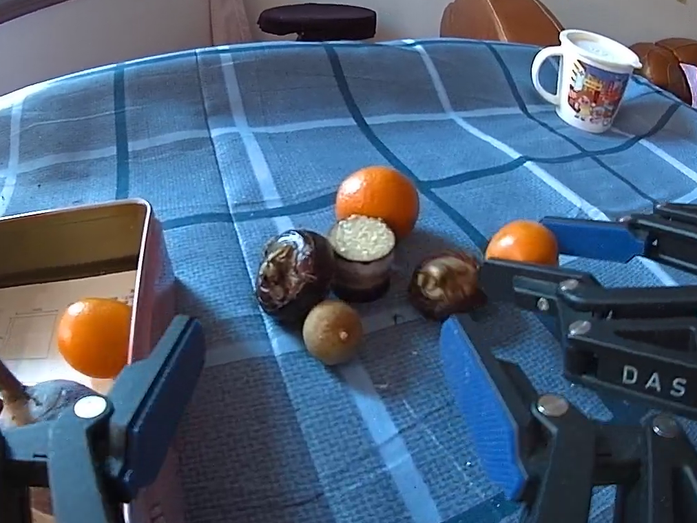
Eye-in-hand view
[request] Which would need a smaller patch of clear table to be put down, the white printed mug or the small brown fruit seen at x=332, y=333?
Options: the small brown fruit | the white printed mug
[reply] the small brown fruit
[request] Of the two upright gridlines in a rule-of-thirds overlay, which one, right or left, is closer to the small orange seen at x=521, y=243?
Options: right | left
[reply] right
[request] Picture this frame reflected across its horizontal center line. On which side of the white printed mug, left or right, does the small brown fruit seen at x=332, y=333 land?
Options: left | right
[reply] left
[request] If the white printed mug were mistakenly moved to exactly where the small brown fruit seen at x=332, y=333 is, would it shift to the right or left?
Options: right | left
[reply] left
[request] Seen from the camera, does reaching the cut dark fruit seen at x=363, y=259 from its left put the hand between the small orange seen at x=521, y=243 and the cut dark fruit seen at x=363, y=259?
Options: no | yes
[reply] no
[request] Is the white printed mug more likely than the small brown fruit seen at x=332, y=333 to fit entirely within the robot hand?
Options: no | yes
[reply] no
